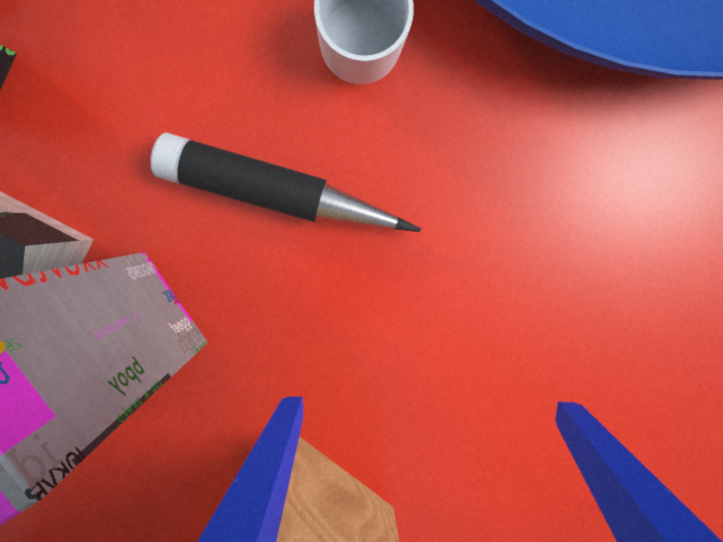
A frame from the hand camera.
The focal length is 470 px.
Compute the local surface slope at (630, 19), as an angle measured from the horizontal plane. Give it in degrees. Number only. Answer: 19
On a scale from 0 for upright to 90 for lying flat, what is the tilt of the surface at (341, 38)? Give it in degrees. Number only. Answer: 90
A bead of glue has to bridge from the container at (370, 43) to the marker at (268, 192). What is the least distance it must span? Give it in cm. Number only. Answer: 3.8
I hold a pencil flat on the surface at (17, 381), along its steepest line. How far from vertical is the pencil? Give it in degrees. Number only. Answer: 0
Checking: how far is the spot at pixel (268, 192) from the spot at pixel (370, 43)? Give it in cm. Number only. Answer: 6.8
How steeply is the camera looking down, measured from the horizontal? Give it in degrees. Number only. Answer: 83
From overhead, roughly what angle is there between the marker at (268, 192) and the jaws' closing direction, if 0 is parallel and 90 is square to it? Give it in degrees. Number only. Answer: 16
